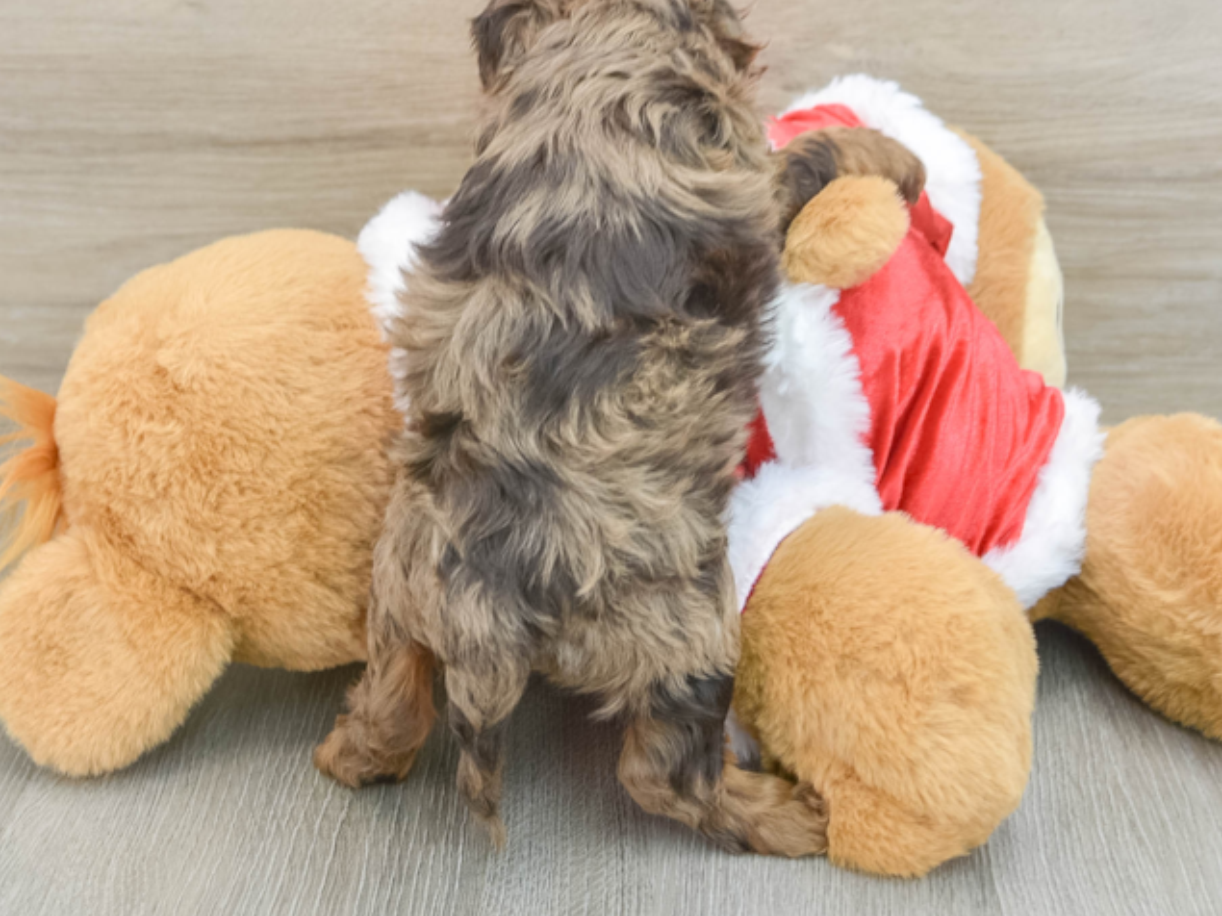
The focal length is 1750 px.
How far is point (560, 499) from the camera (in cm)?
57.9
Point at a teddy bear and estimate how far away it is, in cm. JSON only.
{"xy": [822, 516], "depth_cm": 64.3}
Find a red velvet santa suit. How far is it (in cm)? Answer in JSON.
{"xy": [915, 389], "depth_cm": 66.3}
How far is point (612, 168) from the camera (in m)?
0.58
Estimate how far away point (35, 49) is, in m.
0.81
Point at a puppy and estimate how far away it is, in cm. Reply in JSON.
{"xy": [593, 389], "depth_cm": 57.8}
